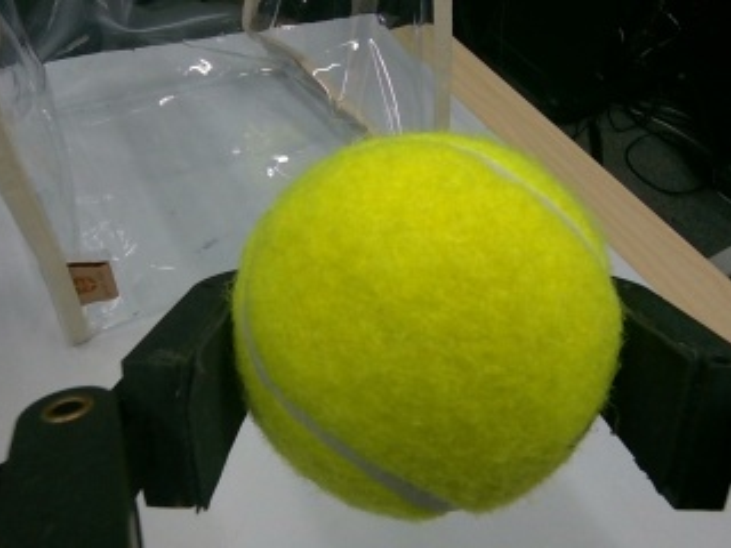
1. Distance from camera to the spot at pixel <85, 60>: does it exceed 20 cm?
Yes.
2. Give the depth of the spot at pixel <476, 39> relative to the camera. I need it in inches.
About 58.0 in.
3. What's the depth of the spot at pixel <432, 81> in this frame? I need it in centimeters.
Estimated at 30.1 cm.
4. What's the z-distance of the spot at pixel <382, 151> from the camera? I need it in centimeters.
Estimated at 7.3 cm.
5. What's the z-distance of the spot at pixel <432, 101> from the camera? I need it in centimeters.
Estimated at 30.9 cm.
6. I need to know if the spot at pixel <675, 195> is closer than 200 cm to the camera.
Yes.
